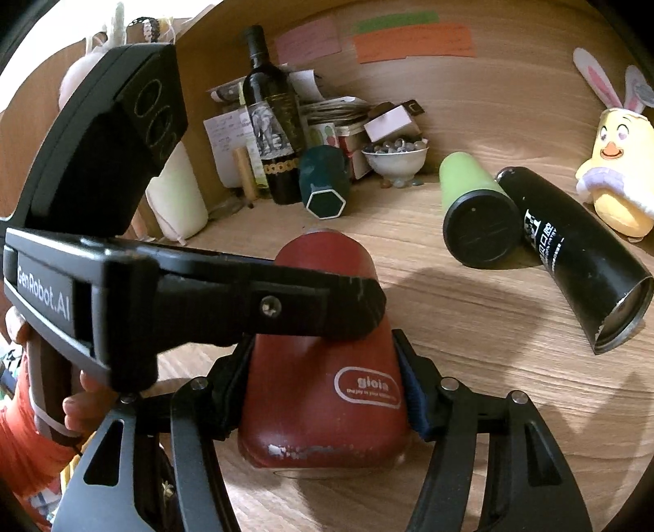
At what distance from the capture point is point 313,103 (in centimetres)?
34.3

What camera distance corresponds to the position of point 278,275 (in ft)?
0.210

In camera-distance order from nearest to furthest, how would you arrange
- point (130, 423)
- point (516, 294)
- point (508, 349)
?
point (130, 423) < point (508, 349) < point (516, 294)

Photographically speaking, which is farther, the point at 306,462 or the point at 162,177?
the point at 162,177

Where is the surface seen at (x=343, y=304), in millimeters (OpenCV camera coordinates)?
(7, 10, 74)

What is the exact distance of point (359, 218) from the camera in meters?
0.290

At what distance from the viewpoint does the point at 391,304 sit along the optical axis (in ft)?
0.554

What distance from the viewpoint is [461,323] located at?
14.0 cm

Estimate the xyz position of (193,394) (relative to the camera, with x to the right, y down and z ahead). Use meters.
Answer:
(-0.041, 0.040, 0.067)

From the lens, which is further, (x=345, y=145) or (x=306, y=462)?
(x=345, y=145)

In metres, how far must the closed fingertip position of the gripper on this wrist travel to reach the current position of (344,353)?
0.053

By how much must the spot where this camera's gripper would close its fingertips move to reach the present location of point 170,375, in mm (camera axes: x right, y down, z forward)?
(-110, 39, 18)

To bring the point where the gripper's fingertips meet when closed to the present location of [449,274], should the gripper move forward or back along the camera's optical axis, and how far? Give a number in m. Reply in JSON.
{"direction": "forward", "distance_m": 0.050}

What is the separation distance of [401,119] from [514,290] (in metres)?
0.292

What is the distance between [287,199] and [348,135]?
137 millimetres

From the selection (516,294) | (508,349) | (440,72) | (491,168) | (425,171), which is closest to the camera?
(508,349)

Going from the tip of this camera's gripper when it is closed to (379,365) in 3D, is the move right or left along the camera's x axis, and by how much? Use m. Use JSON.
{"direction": "right", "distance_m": 0.018}

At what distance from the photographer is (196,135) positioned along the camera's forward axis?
38.9 centimetres

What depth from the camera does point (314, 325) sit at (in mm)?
69

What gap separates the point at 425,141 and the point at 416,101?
71mm

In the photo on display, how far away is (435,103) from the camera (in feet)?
1.057

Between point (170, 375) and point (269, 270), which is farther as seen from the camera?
point (170, 375)

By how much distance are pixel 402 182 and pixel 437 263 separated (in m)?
0.198

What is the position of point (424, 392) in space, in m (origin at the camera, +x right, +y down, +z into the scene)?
(0.033, 0.039, 0.070)

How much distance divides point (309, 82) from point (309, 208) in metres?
0.211

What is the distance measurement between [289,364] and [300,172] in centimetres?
28.5

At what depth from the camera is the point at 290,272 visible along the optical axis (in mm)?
66
